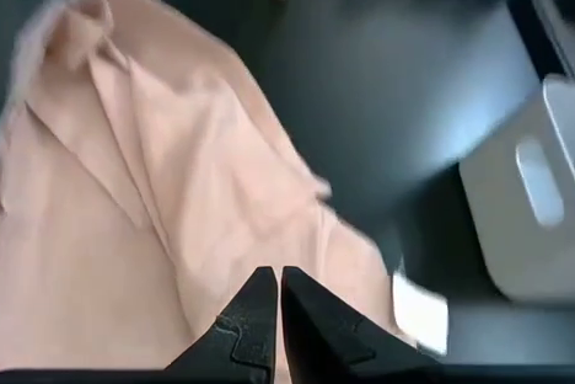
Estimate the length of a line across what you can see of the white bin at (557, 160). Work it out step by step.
Real size ≈ 15.2 cm
Edges: (551, 79), (551, 302)
Apparent size = 302 - 79 = 223 px
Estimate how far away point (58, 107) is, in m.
0.210
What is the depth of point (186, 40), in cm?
24.1
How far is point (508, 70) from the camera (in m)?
0.416
